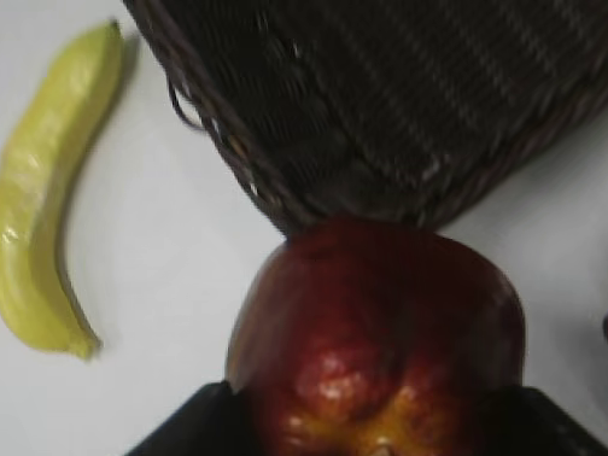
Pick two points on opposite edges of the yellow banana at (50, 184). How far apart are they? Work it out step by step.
Real span ≈ 16.9 cm
Opposite edges: (36, 349), (62, 48)
Span in the image = √((62 - 36)² + (349 - 48)²) = 302 px
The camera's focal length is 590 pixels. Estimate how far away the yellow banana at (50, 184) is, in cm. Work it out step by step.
Depth = focal length · real span / span in the image = 590 · 16.9 / 302 = 33.0 cm
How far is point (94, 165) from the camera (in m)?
0.352
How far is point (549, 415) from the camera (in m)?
0.102
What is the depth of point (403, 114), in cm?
30.2
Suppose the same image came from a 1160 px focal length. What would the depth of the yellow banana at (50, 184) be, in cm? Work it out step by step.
Depth = focal length · real span / span in the image = 1160 · 16.9 / 302 = 64.9 cm
